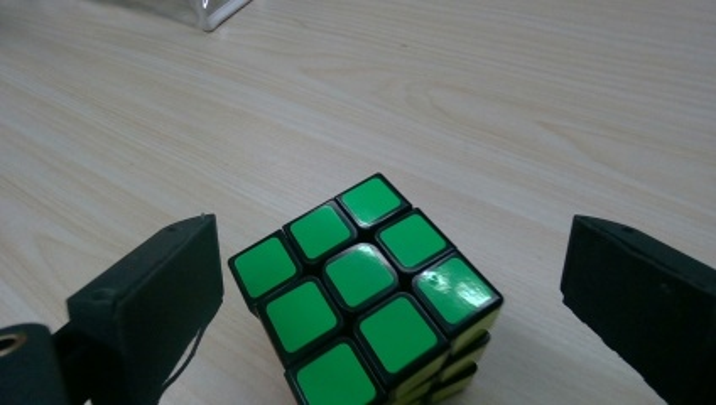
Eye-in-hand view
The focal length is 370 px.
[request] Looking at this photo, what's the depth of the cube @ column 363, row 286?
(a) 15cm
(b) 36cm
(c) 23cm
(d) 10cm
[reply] d
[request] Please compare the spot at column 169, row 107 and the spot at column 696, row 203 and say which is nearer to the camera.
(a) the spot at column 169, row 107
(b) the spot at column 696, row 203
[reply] b
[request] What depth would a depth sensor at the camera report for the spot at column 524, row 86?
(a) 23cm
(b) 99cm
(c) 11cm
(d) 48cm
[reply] a
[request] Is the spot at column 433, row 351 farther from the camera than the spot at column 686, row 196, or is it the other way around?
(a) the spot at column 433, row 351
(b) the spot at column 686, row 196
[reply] b
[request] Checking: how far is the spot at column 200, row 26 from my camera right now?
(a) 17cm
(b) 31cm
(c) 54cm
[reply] b
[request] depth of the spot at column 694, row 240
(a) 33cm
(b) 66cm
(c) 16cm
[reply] c
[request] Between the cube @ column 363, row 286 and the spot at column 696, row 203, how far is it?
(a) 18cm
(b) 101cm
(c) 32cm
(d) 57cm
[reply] a
